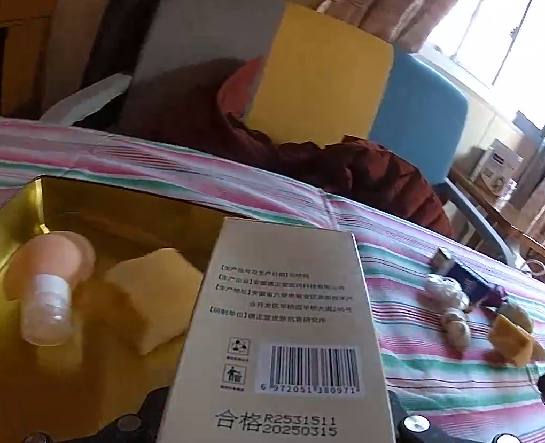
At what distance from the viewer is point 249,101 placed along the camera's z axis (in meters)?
0.939

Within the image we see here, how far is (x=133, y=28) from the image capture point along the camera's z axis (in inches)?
33.88

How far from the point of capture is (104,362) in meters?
0.179

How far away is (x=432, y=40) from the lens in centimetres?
119.0

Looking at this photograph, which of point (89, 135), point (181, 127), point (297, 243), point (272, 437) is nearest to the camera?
point (272, 437)

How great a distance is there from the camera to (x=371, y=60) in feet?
3.086

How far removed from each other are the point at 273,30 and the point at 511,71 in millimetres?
1297

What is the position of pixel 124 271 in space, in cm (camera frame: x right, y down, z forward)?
(-9.6, 3.0, 19.5)

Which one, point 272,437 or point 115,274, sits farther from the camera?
point 115,274

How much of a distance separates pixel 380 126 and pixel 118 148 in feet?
2.770

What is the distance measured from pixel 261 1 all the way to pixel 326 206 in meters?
0.763

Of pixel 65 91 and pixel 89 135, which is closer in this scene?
pixel 89 135

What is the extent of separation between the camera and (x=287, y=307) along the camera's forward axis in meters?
0.100

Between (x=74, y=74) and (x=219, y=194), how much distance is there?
1.133m

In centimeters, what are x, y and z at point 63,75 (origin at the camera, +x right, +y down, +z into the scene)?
(-83.0, -62.9, 104.1)

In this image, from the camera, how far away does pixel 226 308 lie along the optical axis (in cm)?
9.8

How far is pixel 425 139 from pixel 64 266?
1139 millimetres

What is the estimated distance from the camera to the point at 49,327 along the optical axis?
0.518 ft

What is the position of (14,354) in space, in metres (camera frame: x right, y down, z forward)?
(-0.173, 0.079, 0.154)

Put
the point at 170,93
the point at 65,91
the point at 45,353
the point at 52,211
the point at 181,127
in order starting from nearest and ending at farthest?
the point at 45,353
the point at 52,211
the point at 181,127
the point at 170,93
the point at 65,91

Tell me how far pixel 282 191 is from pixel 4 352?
391mm

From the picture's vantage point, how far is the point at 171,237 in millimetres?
287

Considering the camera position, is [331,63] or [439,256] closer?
[439,256]
